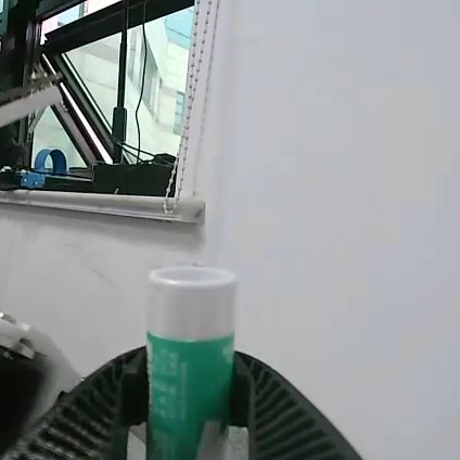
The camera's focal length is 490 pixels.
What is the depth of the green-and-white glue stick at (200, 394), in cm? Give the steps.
Real size: about 1.9 cm
Edge pixels: (150, 393), (229, 395)
Size in the image = sqrt((229 - 150)^2 + (395 - 393)^2) = 79 px
Distance from the camera = focal length * real size / size in the image = 490 * 1.9 / 79 = 11.8 cm
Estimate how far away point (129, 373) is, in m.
0.117
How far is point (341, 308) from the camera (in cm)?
51.8
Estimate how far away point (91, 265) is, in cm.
88.5
